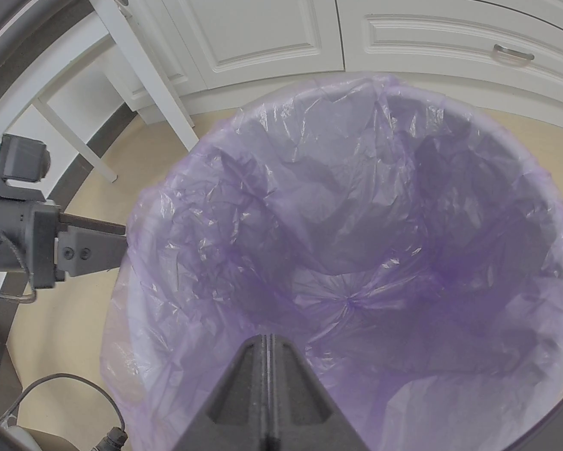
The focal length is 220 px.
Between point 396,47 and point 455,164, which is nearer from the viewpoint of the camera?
point 455,164

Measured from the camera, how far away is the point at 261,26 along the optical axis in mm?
407

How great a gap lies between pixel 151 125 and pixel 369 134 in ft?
3.107

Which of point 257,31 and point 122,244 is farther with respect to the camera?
point 257,31

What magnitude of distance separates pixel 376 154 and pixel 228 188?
108 mm

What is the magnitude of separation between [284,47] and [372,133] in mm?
474

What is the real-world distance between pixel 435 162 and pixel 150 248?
0.624ft

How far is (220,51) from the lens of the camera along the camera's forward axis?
0.479m

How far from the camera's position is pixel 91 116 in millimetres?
707

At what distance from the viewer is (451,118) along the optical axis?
0.378 feet

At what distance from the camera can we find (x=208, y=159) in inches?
5.69

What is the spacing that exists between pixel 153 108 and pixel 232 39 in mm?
451

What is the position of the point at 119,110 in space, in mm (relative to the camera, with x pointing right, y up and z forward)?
(-764, 549, 823)

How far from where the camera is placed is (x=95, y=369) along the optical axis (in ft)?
1.013

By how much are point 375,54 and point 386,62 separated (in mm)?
33

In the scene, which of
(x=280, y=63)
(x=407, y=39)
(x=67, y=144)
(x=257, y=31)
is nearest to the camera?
(x=407, y=39)

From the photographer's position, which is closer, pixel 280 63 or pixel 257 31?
pixel 257 31

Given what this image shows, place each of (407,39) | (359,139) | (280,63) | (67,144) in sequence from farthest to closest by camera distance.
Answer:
(67,144) > (280,63) > (407,39) > (359,139)

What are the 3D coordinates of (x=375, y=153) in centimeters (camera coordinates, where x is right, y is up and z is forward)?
(6.7, 5.1, 14.9)

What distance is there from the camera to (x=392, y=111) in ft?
0.444

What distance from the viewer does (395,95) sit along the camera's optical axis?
0.130m

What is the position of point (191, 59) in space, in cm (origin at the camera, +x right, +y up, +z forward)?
(-24.7, 46.9, 50.8)

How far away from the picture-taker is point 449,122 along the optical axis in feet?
0.384
